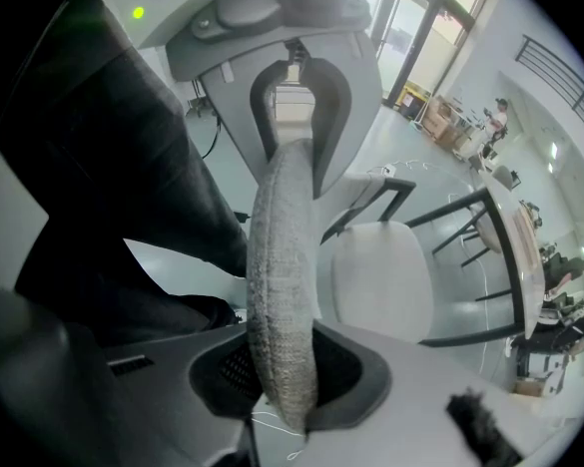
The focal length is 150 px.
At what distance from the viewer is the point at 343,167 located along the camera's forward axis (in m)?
0.098

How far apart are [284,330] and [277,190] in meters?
0.077

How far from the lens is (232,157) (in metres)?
1.253

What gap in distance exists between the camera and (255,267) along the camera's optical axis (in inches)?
2.84

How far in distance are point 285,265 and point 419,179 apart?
6.639 feet

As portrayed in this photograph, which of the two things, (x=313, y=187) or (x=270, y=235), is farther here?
(x=313, y=187)

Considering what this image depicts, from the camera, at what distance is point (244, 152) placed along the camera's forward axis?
0.089m

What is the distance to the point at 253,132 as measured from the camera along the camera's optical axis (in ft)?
0.269

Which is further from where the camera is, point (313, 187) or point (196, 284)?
point (196, 284)

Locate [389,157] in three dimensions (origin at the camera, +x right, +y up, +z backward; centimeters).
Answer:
(108.9, 87.3, -141.5)

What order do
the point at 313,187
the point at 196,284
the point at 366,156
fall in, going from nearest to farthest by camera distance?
1. the point at 313,187
2. the point at 196,284
3. the point at 366,156

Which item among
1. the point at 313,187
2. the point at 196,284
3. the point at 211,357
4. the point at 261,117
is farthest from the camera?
the point at 196,284

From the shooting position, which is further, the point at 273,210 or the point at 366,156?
the point at 366,156

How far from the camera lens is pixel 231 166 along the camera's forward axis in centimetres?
120.7

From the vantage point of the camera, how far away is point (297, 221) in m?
0.086

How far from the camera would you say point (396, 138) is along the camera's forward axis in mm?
1649

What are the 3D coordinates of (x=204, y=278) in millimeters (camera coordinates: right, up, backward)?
(-561, -283, -852)

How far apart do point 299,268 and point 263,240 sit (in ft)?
0.079

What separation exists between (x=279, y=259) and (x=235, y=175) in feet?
4.228

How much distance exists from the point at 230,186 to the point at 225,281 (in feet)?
2.387

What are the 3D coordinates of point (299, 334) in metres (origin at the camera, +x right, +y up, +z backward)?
(0.004, -0.049, -0.064)

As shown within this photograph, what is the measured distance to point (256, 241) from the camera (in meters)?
0.077
